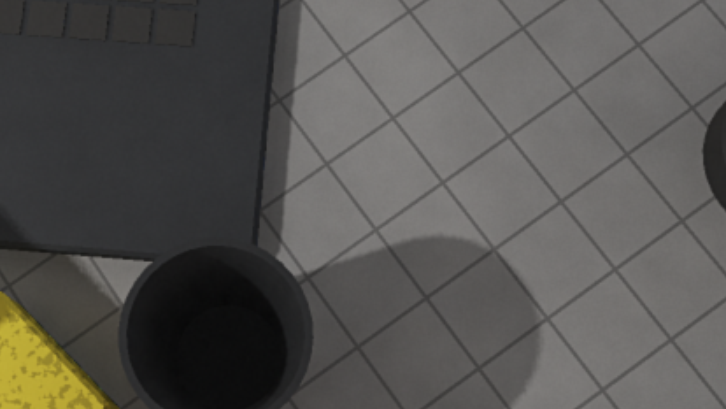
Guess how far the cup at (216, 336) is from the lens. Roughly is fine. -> approx. 56 cm
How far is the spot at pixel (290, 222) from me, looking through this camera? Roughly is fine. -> approx. 57 cm
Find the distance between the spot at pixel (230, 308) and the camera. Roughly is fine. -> approx. 56 cm
